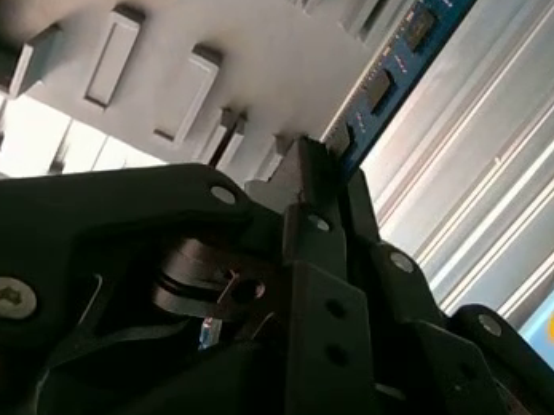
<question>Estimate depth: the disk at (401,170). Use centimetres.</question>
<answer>I don't see the disk anywhere in the frame.</answer>
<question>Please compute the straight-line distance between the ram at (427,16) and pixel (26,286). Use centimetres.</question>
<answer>About 11 centimetres.</answer>
